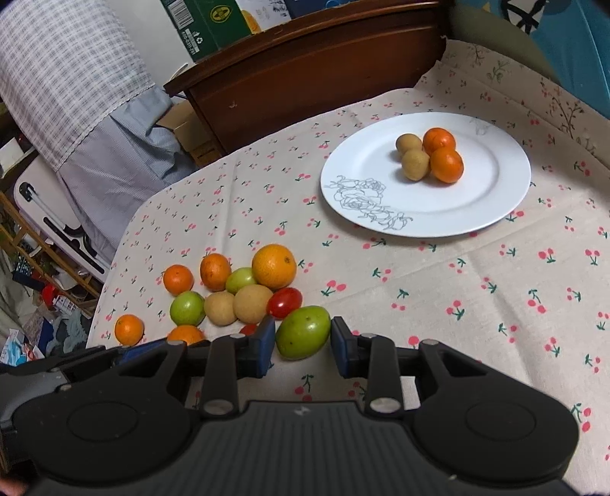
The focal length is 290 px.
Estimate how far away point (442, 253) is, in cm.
18.1
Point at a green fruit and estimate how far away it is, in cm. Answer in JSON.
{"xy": [304, 336], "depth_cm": 13.8}
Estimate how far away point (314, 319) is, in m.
0.142
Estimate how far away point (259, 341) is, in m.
0.109
